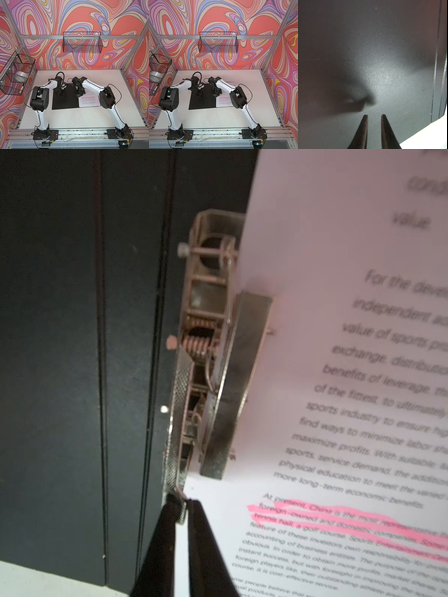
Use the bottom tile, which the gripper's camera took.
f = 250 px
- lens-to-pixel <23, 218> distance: 0.062 m
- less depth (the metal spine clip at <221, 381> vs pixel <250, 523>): The metal spine clip at <221, 381>
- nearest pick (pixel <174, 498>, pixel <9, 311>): Pixel <9, 311>
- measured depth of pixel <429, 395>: 0.091 m
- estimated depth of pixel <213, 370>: 0.085 m
